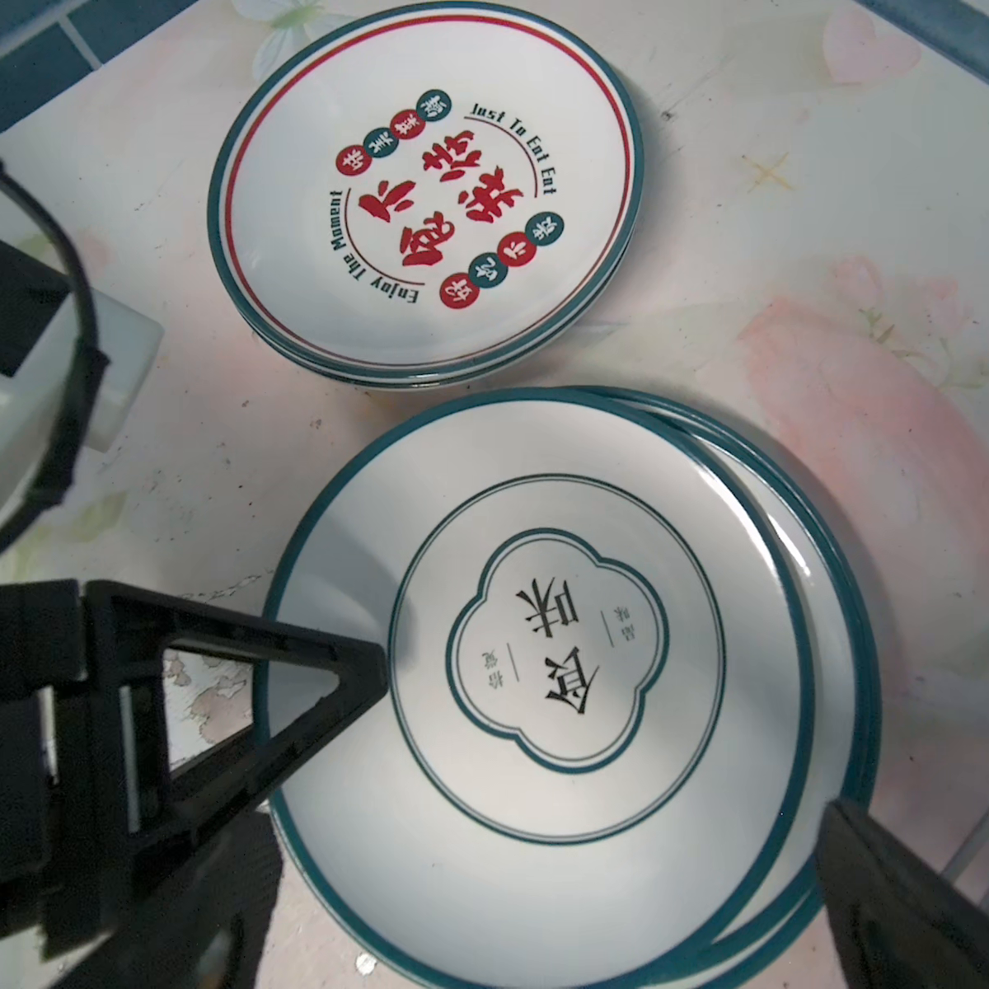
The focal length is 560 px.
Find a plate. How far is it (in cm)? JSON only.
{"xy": [424, 197], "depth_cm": 27.3}
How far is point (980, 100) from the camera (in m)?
0.28
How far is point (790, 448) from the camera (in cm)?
23.8
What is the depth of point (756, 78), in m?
0.30
